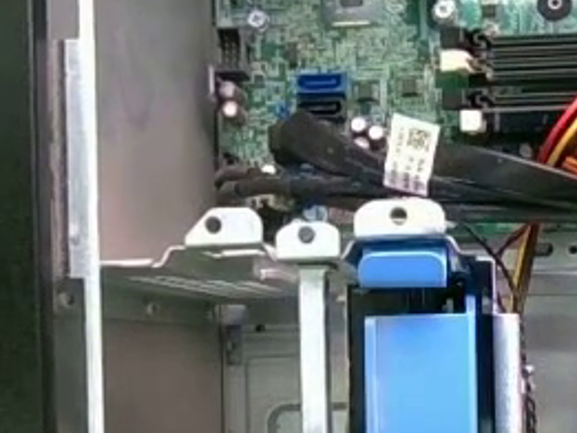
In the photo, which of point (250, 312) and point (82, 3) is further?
point (250, 312)

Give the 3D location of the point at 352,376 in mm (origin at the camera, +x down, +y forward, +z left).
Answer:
(31, 171, -12)

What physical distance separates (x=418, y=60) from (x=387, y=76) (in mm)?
12

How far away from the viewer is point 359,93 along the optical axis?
0.317m

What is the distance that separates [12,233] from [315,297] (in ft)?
0.183

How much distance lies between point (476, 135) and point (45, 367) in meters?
0.182

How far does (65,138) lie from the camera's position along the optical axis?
17.4cm

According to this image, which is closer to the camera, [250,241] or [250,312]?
[250,241]

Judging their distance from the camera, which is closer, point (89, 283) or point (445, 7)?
point (89, 283)

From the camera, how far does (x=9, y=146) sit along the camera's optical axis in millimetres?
169

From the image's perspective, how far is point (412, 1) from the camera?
0.320 meters

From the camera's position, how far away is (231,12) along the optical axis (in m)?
0.332

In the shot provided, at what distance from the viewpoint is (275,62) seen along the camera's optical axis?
0.326m

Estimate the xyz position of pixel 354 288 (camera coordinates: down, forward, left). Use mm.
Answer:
(14, 172, -13)

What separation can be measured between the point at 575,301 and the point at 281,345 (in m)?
0.109

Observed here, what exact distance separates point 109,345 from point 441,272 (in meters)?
0.102

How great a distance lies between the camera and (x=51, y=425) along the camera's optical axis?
0.163 metres

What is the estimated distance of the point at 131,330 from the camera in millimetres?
243

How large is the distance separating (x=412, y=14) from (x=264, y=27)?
5.3 cm

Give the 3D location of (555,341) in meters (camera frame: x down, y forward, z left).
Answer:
(0.045, 0.307, -0.097)

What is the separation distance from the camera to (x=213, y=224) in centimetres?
17.6
